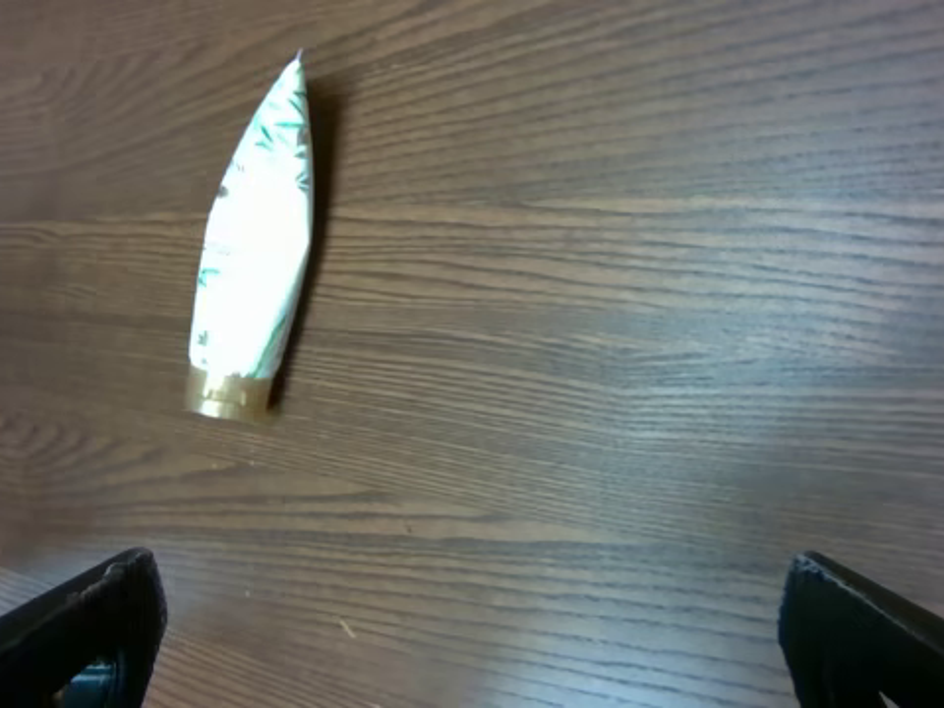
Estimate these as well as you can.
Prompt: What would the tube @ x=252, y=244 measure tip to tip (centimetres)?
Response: Somewhere around 20.3 centimetres.

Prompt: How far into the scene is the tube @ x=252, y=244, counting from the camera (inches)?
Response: 14.3 inches from the camera.

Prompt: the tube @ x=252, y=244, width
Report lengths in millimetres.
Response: Somewhere near 65 millimetres.

